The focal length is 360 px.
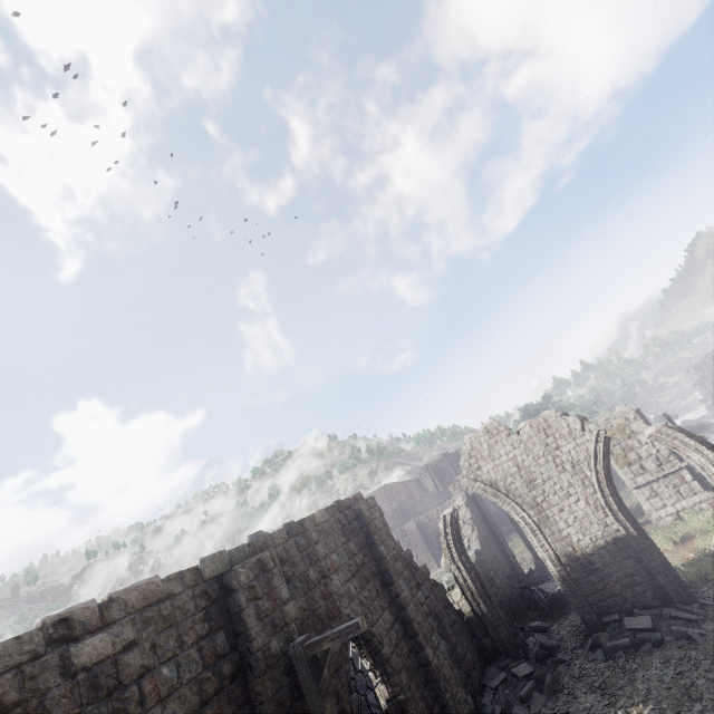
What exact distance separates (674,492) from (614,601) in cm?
1145

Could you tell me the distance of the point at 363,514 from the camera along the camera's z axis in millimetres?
11805

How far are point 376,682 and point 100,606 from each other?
7.49 meters

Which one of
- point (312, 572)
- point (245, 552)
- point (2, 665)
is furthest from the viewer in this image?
point (312, 572)

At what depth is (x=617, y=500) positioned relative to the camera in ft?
40.4

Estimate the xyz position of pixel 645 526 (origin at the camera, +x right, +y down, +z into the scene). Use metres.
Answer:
(16.53, 9.69, 20.47)

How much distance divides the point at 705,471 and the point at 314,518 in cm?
1250

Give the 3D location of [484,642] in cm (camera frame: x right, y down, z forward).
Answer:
(474, 1057, 1324)

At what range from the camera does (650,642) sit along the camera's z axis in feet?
33.5

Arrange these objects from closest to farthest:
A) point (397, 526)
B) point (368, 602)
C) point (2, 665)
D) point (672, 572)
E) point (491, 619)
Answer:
point (2, 665)
point (368, 602)
point (672, 572)
point (491, 619)
point (397, 526)

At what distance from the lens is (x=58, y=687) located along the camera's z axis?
15.0ft

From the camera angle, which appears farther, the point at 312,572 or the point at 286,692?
the point at 312,572

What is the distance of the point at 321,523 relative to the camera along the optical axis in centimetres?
1034

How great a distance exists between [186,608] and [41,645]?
2055 millimetres

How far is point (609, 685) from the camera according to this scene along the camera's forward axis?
31.0 feet

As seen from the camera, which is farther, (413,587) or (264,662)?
(413,587)

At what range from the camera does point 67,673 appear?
471 centimetres

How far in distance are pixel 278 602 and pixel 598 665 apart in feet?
33.8

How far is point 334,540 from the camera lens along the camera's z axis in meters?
10.3

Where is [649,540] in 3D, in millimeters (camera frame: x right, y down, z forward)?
(9716, 6088, 11844)

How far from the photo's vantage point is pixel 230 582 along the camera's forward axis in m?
6.96

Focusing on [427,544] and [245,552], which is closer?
[245,552]

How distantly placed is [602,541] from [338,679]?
993 centimetres
